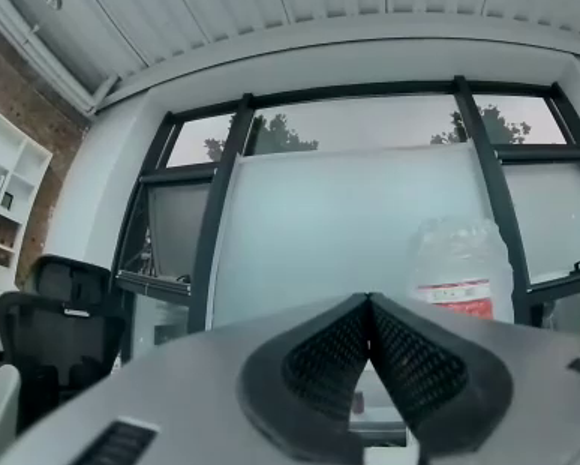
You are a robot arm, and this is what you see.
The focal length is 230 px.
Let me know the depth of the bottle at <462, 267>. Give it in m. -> approx. 0.419 m
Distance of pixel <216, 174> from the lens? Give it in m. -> approx. 1.531 m
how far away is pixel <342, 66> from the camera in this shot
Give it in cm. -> approx. 128.4 cm
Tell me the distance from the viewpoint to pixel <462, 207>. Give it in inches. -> approx. 38.9 in
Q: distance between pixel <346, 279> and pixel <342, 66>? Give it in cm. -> approx. 140.9 cm
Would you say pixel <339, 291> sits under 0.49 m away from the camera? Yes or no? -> no
